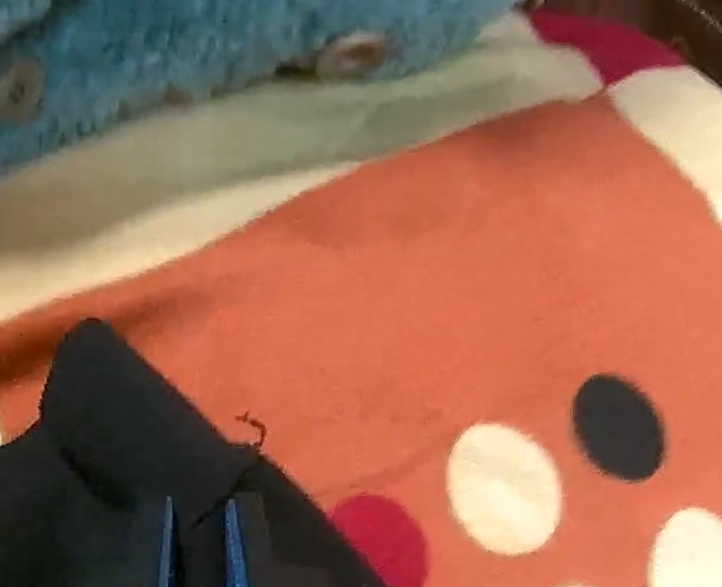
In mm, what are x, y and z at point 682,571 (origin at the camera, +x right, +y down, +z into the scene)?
(94, 71, 156)

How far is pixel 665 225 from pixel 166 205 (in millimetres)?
177

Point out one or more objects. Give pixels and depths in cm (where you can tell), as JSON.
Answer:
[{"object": "wooden cabinet", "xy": [711, 18]}, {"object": "pants", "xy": [116, 422], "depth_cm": 12.7}]

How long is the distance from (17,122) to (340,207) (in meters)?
0.118

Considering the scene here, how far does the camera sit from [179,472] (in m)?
0.118

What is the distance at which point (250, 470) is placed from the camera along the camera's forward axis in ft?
0.397

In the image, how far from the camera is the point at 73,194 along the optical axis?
0.212 meters

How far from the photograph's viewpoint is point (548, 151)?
0.234m

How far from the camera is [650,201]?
0.224 meters

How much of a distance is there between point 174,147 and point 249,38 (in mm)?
51

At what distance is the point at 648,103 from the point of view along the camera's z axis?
0.254 m

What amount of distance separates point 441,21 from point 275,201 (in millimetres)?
88

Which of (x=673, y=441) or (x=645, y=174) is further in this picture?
(x=645, y=174)

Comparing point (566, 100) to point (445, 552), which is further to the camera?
point (566, 100)

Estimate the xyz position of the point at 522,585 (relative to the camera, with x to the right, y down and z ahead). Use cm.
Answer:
(4.6, 7.3, 15.6)

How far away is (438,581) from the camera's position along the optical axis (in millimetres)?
157

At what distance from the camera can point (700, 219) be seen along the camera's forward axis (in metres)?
0.221

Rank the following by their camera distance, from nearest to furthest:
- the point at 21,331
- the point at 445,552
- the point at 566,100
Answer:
1. the point at 445,552
2. the point at 21,331
3. the point at 566,100
